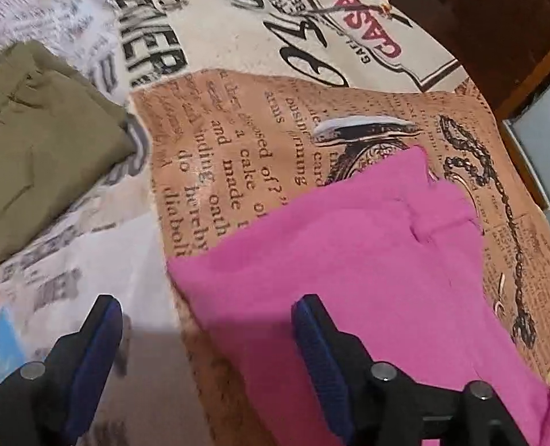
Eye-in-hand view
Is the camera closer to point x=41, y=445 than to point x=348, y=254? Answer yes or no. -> Yes.
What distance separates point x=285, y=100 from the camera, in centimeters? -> The camera is 22 cm from point x=285, y=100.
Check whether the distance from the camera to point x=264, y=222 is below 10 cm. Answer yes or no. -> No.
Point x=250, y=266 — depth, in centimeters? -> 14 cm from the camera.
